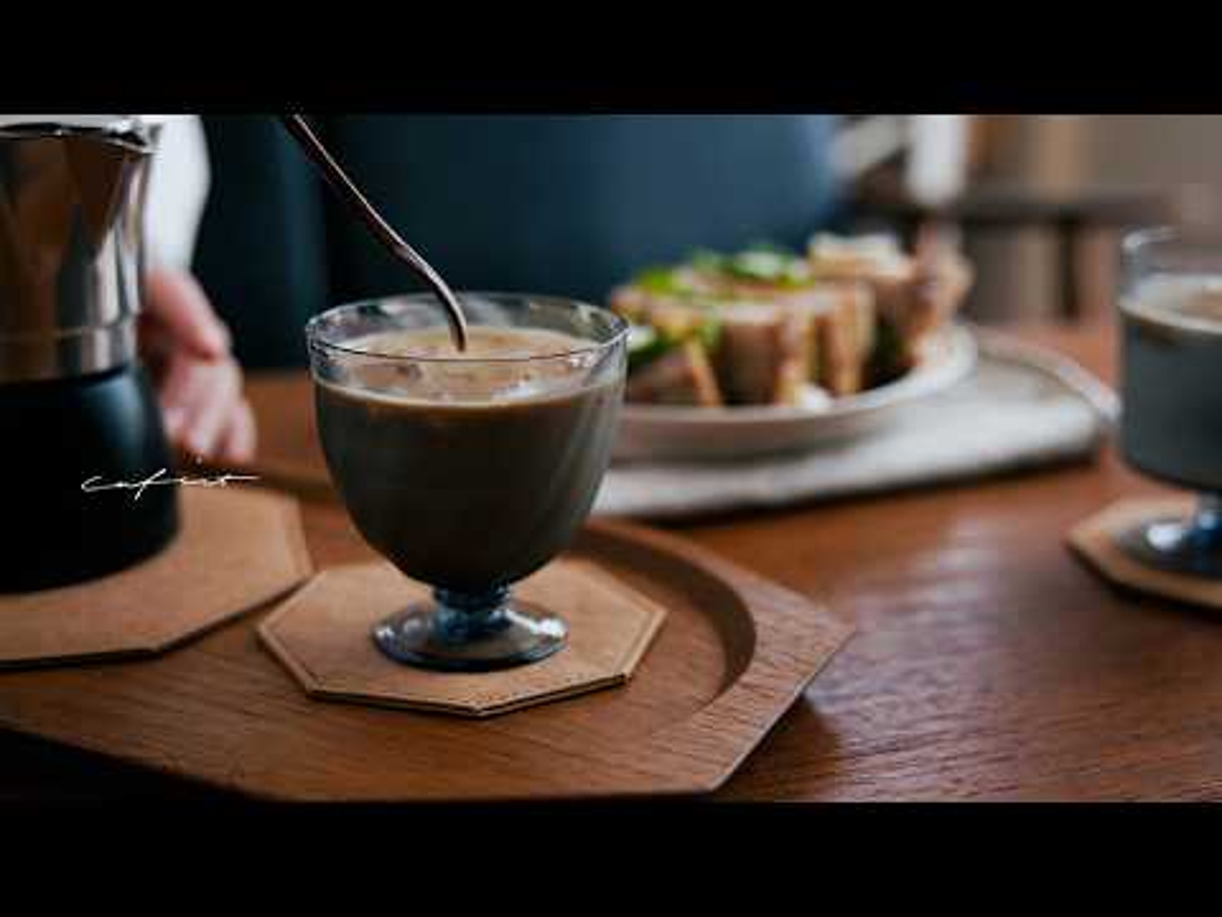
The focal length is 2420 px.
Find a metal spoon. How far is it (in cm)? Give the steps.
Position in the image: (378, 222)
Edge pixels: (286, 115), (464, 350)
Size in pixels = √((464 − 286)² + (350 − 115)²) = 295 px
Real size ≈ 7.7 cm
Distance = focal length × real size / size in pixels = 2420 × 7.7 / 295 = 63.2 cm
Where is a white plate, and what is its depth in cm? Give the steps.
Position in the image: (787, 421)
Edge pixels: (614, 454), (971, 370)
Size in pixels = √((971 − 614)² + (454 − 370)²) = 367 px
Real size ≈ 13.6 cm
Distance = focal length × real size / size in pixels = 2420 × 13.6 / 367 = 89.7 cm
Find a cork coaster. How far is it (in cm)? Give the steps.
Position in the image: (378, 678)
Edge pixels: (266, 643), (653, 638)
Size in pixels = √((653 − 266)² + (643 − 638)²) = 387 px
Real size ≈ 11.2 cm
Distance = focal length × real size / size in pixels = 2420 × 11.2 / 387 = 70.0 cm
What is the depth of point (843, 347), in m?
1.000
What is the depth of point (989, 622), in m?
0.746
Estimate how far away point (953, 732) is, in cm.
67.1
